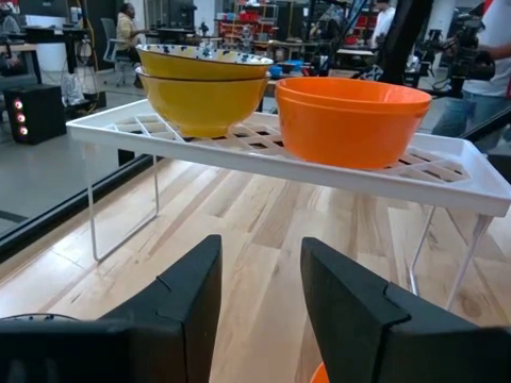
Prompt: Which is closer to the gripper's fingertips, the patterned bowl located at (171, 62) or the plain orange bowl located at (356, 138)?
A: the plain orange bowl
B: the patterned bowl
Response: A

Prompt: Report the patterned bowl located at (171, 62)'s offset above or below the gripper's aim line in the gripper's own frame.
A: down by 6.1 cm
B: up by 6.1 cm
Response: B

